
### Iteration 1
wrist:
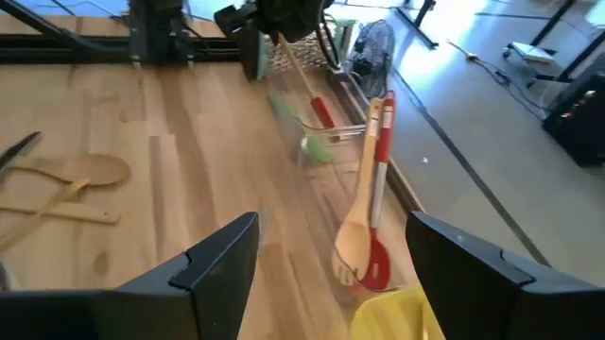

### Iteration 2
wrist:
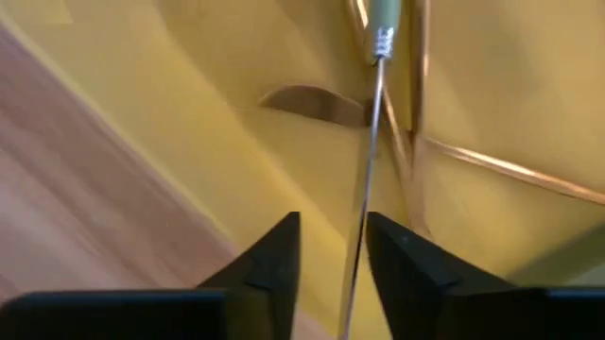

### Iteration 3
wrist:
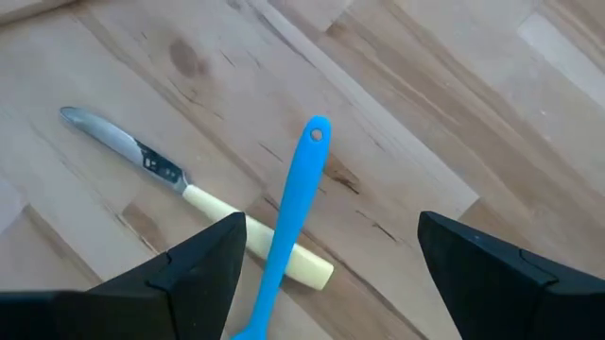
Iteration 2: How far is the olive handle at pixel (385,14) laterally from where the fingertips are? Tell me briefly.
Around 2.2 cm to the right.

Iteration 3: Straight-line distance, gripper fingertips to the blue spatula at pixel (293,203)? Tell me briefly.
I'd put it at 6.8 cm.

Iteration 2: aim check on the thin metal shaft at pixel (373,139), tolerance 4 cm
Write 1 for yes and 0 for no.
1

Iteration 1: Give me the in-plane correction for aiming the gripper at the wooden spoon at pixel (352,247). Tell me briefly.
You'd go 5.4 cm to the right and 20.7 cm down.

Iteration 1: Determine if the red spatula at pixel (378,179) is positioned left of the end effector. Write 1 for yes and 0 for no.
0

